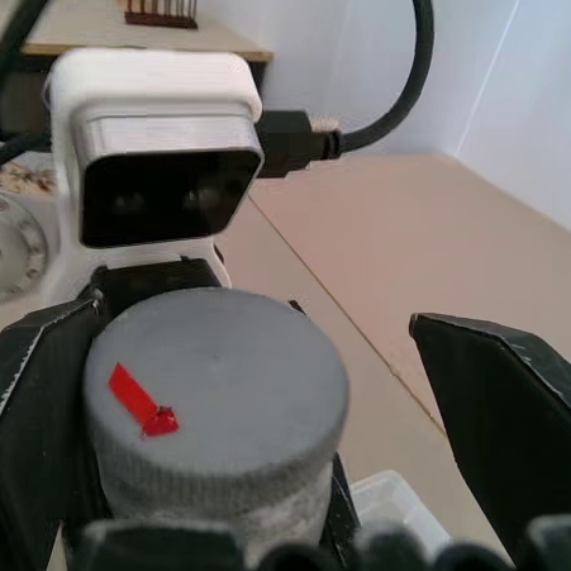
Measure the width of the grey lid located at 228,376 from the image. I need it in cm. 4.4
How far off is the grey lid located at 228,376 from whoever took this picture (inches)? 3.4
